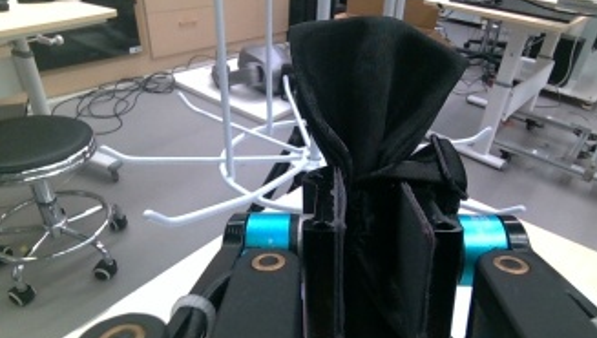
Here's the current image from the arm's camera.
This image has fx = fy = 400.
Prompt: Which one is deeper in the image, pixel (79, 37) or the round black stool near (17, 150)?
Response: pixel (79, 37)

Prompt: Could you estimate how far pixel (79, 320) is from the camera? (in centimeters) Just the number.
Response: 107.2

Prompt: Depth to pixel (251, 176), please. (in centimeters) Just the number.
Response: 171.8

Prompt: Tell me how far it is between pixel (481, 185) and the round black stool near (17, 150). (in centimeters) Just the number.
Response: 168.3

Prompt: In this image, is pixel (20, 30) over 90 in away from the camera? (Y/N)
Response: N

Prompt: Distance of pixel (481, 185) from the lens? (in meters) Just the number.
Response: 1.743

